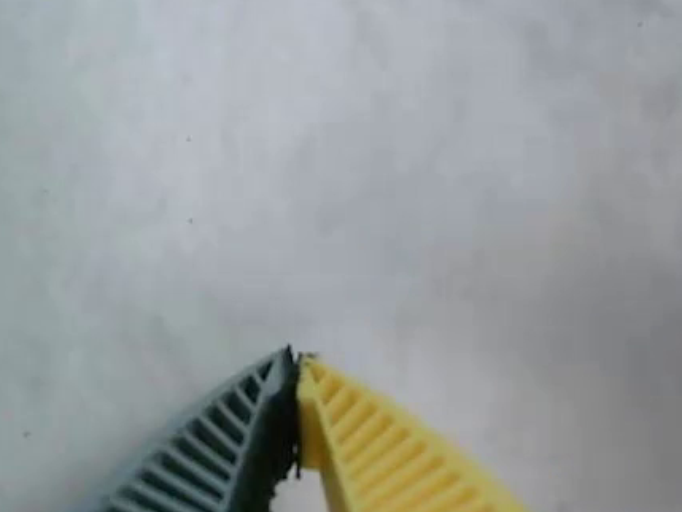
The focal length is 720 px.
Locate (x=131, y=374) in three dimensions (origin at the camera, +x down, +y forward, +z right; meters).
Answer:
(0.024, 0.147, -0.043)

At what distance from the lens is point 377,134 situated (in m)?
0.155

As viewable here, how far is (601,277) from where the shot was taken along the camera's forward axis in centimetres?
14.8

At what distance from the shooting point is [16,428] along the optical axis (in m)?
0.146

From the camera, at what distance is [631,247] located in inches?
5.86

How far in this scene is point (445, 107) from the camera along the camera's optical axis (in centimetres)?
15.6

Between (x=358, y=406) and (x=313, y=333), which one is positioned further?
(x=313, y=333)

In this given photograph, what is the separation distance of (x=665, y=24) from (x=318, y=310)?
99mm

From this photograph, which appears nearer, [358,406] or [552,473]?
[358,406]

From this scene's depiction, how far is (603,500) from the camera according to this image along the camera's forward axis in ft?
0.458

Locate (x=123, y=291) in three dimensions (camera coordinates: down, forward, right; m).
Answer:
(0.007, 0.151, -0.046)

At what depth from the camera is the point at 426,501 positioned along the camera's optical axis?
9.3 centimetres

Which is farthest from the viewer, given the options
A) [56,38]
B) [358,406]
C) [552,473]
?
[56,38]

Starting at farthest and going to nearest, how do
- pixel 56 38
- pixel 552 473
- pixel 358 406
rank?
1. pixel 56 38
2. pixel 552 473
3. pixel 358 406

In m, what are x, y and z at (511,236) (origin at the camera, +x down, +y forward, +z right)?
(-0.004, 0.150, 0.036)

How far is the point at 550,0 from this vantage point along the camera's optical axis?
0.160 m

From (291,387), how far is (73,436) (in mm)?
52

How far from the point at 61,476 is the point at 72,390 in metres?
0.017

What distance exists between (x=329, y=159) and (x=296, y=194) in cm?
1.1

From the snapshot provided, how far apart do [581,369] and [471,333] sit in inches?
0.90

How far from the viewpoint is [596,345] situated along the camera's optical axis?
14.5cm

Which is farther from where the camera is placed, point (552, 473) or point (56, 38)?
point (56, 38)

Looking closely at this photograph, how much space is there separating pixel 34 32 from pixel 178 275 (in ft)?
0.216
